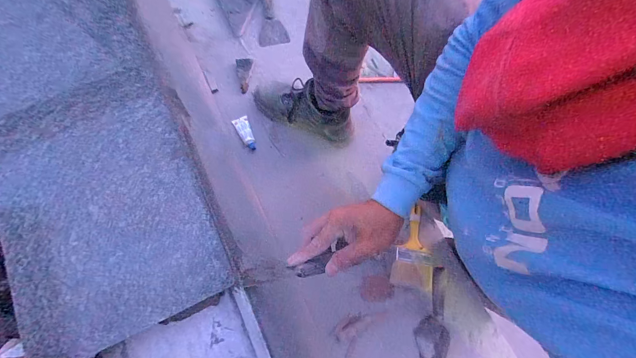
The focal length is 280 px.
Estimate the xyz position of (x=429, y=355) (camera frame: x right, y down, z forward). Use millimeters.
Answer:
(289, 460, 735)

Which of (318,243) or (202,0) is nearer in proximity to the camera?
(318,243)

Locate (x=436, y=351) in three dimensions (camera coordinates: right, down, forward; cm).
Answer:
(30.9, 45.2, 73.9)

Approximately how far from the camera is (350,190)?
0.862m

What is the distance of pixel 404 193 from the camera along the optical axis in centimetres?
35.4

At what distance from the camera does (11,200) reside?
1.079 ft

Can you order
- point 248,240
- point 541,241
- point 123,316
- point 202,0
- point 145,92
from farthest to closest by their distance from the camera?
point 202,0, point 248,240, point 145,92, point 123,316, point 541,241

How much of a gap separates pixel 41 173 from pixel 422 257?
74.5 cm

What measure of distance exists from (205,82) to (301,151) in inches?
14.67

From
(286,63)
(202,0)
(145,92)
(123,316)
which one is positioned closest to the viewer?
(123,316)

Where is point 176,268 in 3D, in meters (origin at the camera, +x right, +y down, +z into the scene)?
(-0.156, 0.099, 0.311)

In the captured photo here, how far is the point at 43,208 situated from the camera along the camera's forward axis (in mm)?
327

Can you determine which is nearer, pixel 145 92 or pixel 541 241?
pixel 541 241

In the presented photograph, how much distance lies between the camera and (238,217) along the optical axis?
755mm

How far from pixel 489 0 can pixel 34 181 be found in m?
0.547

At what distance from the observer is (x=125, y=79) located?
0.365m

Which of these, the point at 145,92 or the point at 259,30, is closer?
the point at 145,92

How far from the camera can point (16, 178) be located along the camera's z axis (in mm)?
335

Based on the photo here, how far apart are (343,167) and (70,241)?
0.661m

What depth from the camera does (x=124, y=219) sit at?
323 millimetres

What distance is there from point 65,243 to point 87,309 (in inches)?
3.08

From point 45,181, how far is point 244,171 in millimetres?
477

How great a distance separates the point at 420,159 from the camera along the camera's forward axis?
1.178ft
